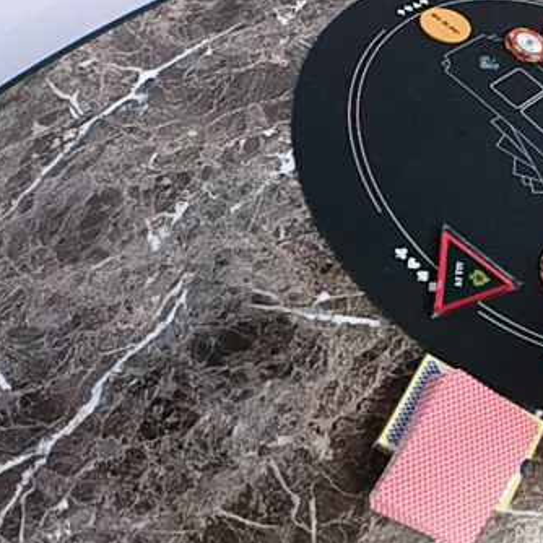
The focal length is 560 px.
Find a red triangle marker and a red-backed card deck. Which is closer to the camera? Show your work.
Red triangle marker: at (467, 272), depth ≈ 38.1 cm
Red-backed card deck: at (460, 457), depth ≈ 30.9 cm
Compare the depths: 30.9 < 38.1
Closer: red-backed card deck
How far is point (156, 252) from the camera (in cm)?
37.5
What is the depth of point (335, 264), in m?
0.381
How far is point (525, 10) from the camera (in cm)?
48.8
